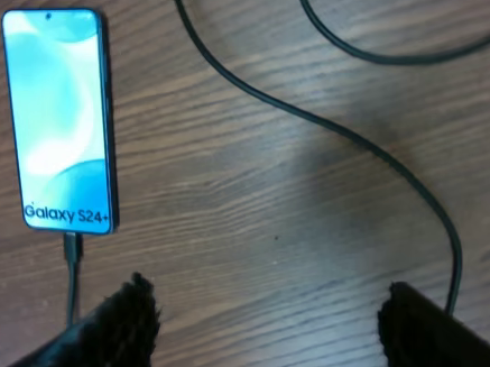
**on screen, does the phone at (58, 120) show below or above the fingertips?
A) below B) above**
B

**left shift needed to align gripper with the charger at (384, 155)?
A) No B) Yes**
A

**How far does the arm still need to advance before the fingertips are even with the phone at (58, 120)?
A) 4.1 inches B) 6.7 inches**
B

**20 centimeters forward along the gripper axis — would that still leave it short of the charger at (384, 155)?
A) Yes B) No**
B

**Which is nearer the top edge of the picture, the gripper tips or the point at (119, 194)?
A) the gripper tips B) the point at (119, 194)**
B

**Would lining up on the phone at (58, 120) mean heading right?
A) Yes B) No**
B

